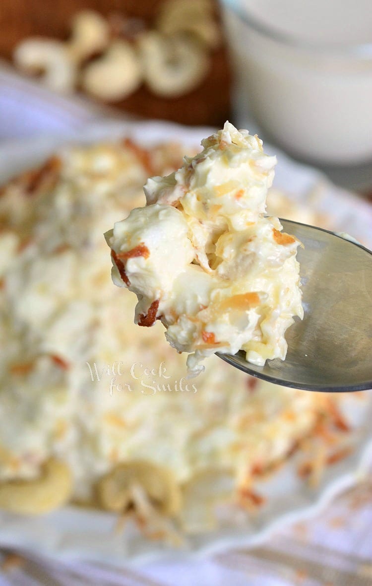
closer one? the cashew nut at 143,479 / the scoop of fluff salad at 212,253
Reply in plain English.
Comparing the cashew nut at 143,479 with the scoop of fluff salad at 212,253, the nearer to the camera is the scoop of fluff salad.

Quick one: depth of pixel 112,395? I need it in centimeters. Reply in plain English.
From the viewpoint of this photo, pixel 112,395 is 31 cm away.

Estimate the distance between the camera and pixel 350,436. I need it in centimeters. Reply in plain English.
The range from the camera to pixel 350,436 is 32 cm.

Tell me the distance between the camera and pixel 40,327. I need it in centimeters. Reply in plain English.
The distance from the camera to pixel 40,327 comes out to 32 cm.

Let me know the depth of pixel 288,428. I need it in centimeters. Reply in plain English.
Seen from the camera, pixel 288,428 lies at a depth of 32 cm.

